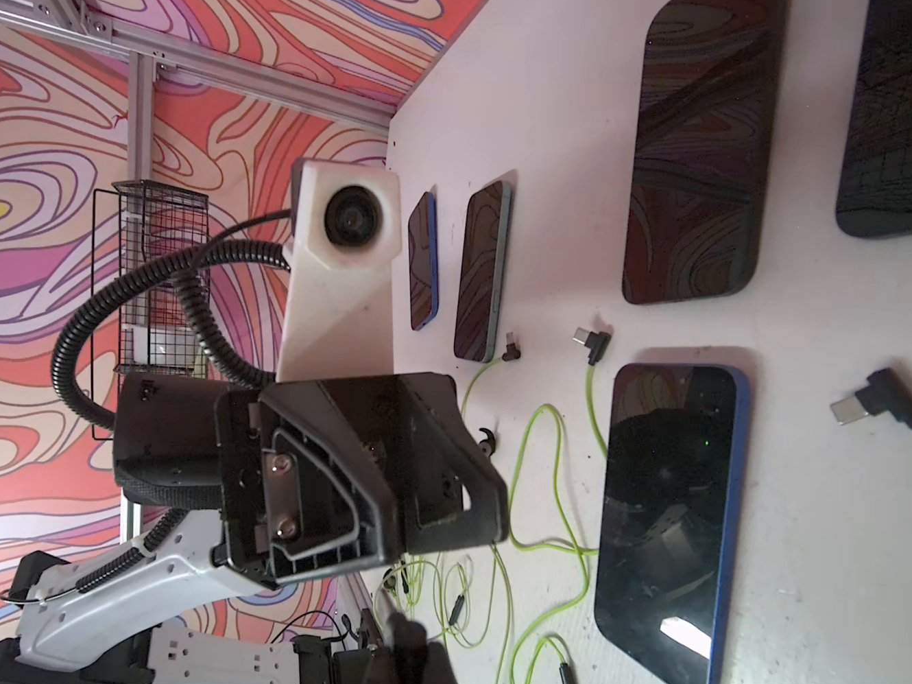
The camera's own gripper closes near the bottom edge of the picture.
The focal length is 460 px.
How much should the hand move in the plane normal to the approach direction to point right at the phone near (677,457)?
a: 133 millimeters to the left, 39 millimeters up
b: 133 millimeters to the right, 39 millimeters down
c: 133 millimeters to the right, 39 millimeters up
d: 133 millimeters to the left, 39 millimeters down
b
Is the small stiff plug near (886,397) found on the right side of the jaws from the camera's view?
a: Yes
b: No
a
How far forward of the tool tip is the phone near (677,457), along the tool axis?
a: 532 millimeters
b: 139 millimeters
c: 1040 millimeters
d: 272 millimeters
b
